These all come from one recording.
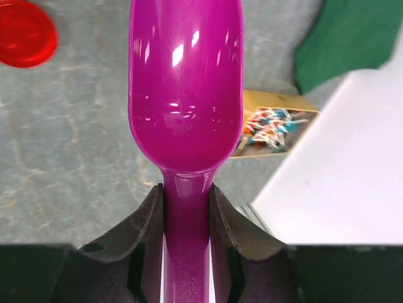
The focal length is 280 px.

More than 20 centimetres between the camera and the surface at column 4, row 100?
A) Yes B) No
A

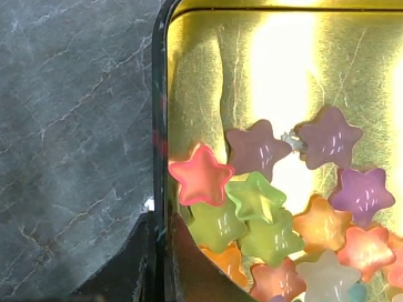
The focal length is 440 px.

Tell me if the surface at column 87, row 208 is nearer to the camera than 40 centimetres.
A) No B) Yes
B

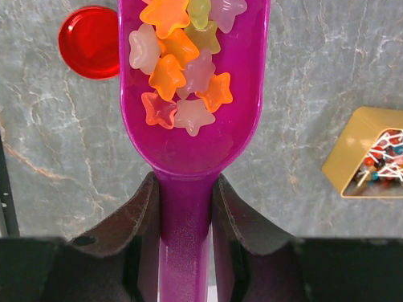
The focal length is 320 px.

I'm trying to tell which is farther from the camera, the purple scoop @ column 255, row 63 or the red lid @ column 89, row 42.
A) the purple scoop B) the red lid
B

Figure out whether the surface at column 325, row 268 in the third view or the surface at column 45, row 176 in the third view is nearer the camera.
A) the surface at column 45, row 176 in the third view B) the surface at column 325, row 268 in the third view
B

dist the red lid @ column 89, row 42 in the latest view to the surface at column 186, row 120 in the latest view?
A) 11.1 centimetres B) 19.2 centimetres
B

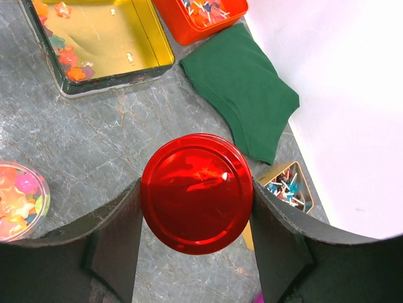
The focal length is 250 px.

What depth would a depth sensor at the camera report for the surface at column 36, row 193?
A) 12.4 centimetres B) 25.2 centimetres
B

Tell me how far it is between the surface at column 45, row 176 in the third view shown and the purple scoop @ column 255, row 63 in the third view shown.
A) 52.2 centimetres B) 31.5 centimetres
B

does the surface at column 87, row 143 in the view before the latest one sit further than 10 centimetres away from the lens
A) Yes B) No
A

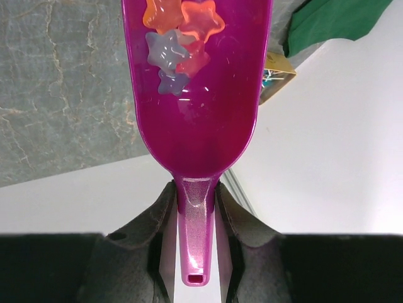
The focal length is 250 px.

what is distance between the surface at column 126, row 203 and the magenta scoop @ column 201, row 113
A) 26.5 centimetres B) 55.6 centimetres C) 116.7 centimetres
B

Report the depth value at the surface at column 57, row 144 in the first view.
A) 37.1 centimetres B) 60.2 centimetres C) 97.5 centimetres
A

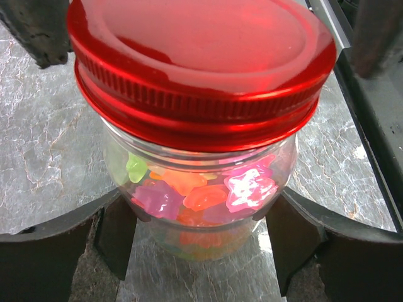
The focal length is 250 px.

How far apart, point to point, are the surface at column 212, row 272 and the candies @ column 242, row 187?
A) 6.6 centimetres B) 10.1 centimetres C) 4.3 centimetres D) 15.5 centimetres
B

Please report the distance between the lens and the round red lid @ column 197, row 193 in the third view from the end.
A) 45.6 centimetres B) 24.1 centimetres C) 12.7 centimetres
C

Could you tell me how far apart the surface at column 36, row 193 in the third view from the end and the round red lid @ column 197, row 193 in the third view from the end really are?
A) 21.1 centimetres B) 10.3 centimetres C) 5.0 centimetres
A

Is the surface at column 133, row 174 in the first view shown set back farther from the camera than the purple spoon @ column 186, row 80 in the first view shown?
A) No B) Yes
B

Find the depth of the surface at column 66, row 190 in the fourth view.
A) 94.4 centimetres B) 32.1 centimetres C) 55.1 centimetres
B

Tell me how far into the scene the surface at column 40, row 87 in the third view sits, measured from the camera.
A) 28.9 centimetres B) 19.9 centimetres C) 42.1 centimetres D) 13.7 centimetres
A

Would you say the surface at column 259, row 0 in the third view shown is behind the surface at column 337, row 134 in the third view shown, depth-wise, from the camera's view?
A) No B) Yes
A

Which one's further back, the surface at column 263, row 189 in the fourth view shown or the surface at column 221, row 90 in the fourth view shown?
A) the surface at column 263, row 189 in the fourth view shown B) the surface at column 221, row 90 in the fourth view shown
B

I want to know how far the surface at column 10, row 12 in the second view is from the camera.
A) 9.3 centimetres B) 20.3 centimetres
B

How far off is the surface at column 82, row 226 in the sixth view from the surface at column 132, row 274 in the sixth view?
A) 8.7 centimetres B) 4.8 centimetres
A

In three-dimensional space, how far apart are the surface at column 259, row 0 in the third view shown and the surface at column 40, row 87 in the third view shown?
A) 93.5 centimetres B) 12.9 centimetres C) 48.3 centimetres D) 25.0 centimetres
D

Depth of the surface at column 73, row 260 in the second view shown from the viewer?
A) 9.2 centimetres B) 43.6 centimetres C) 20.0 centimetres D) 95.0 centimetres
C

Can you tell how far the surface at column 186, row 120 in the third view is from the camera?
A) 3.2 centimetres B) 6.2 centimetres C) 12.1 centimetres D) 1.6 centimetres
C

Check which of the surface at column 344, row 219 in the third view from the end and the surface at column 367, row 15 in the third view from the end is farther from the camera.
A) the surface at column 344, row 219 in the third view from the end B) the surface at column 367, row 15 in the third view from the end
A

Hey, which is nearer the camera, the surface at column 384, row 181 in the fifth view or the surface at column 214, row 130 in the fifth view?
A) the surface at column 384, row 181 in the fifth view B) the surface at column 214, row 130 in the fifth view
B

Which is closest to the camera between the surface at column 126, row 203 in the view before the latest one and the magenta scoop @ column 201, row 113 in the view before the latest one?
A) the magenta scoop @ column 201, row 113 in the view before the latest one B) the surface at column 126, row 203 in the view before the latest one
A

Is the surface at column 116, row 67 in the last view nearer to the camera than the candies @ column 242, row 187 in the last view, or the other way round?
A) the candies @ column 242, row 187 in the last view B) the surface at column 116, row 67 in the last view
B

